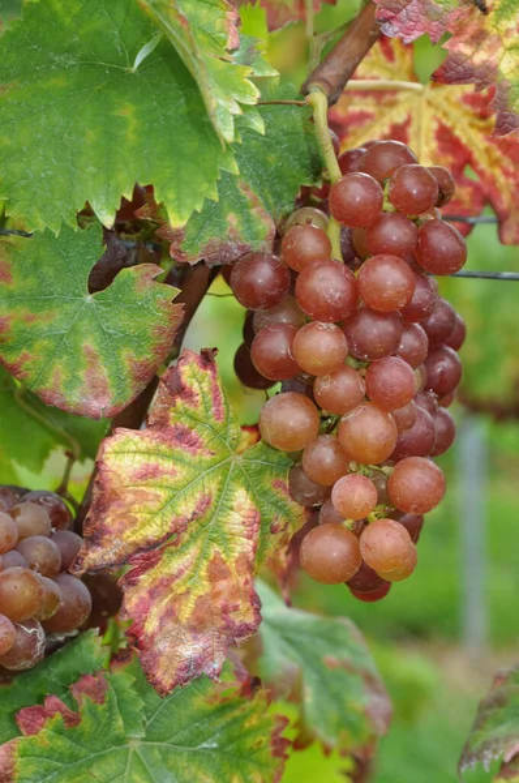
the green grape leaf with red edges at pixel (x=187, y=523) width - 6 cm
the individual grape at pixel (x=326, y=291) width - 2 cm
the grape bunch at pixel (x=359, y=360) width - 7 cm
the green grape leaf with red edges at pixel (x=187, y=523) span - 9 cm
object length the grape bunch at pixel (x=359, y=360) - 13 cm
